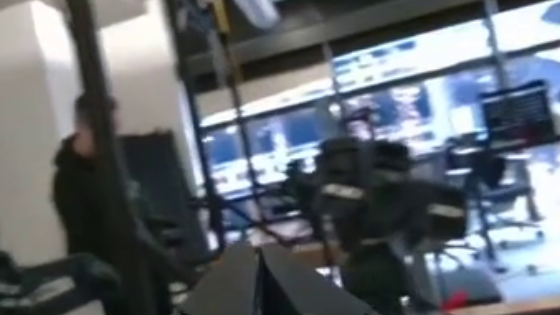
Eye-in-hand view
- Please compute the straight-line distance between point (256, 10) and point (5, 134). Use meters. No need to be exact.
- 2.08 m
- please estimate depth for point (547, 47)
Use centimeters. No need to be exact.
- 432 cm
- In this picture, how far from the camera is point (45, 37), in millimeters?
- 3865 mm
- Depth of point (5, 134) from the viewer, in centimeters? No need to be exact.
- 380 cm
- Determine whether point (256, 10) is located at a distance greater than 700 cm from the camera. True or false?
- false
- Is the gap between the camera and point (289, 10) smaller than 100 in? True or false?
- false
